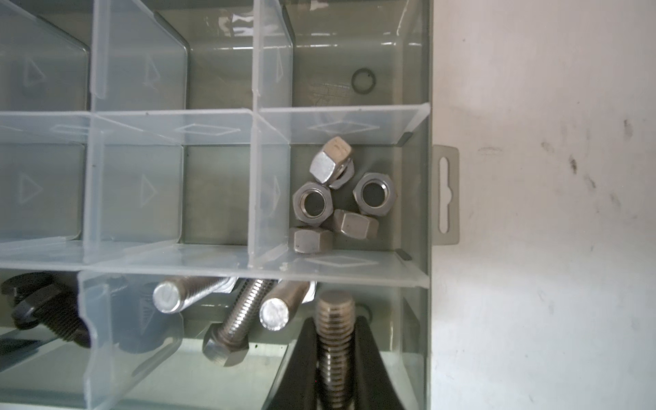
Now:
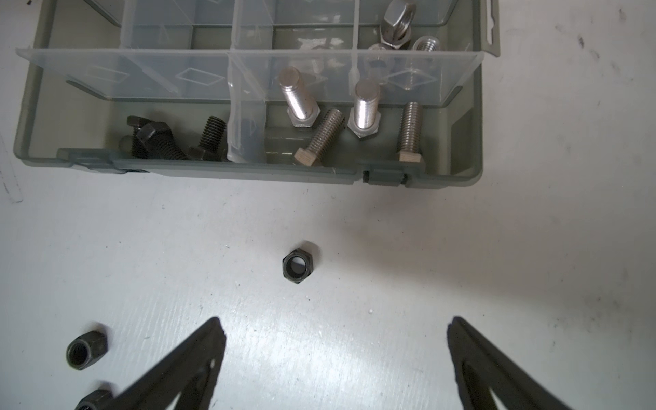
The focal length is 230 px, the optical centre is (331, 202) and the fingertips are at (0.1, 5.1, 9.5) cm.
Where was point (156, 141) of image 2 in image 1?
[42, 312]
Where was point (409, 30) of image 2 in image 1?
[351, 166]
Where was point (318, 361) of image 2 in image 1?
out of view
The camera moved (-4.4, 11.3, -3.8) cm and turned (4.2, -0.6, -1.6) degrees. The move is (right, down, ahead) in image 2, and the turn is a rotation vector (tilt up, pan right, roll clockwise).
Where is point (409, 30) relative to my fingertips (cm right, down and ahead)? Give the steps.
Match in image 1: (351, 166)
Lens distortion: small
With the camera's turn undone = (351, 166) rotated by (-4.2, 0.6, 1.6) degrees = (354, 184)
Parallax in y = 184 − 30 = 154 px
Pixels from centre = 184 − 202 = -18 px
Depth = (focal length × move down − pixels from centre × move ahead) / parallax = (230 × 11.3 − (-18) × (-3.8)) / 154 = (2599 − 68.4) / 154 = 2530.6 / 154 = 16.4 cm
Right of the camera ≈ 5.5 cm
Down from the camera ≈ -11.5 cm
Offset = (right, down, depth) − fingertips = (5.5, -11.5, 16.4) − (0.1, 5.1, 9.5) = (5.4, -16.6, 6.9) cm
Is that point where the fingertips would close? no
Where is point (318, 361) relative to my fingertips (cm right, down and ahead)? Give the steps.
Match in image 1: out of view, so can't triangulate
Depth ≈ 16.9 cm
Right of the camera ≈ -1.0 cm
Down from the camera ≈ 10.9 cm
Offset = (right, down, depth) − fingertips = (-1.0, 10.9, 16.9) − (0.1, 5.1, 9.5) = (-1.1, 5.8, 7.4) cm
Is that point where the fingertips would close? no
